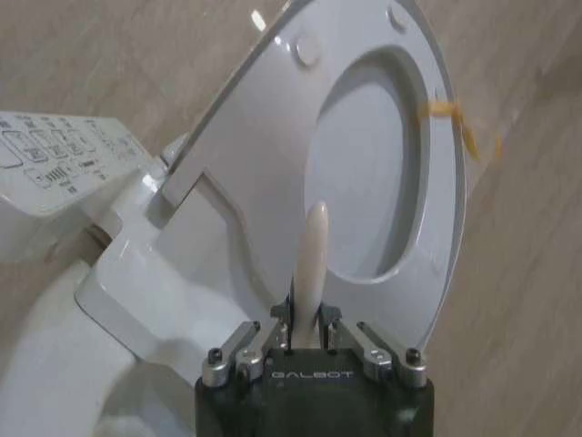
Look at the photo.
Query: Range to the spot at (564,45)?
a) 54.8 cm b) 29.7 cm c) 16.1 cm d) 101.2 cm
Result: d
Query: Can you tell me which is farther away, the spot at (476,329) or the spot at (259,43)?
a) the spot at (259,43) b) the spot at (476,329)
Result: b
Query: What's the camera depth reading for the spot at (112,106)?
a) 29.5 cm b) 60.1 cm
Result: b
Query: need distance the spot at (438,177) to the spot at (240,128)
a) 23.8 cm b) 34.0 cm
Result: b
